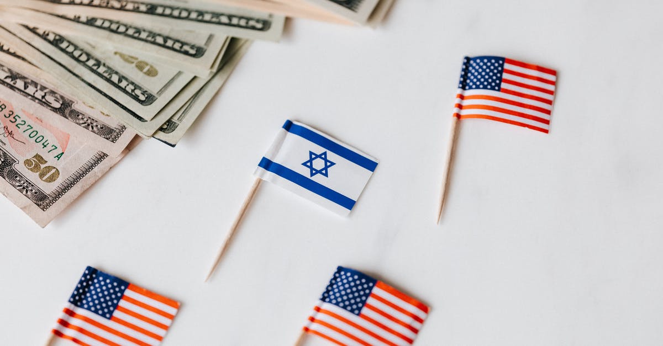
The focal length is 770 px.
**If you measured the miniature flag on toothpick seen at column 309, row 171 with a tape, what would you get along its longest side?**
About 7.5 centimetres.

**teleop here, will the miniature flag on toothpick seen at column 309, row 171 fit between the pads at 8 centimetres open?**
Yes.

**From this vantage point, how far off is the miniature flag on toothpick seen at column 309, row 171?**
About 28.6 centimetres.

**Teleop here, how wide is the toothpick stick seen at column 447, row 164 so I can set the jaws?**
About 0.2 centimetres.

**Estimate the distance between the camera and the toothpick stick seen at column 447, row 164.**
About 28.9 centimetres.

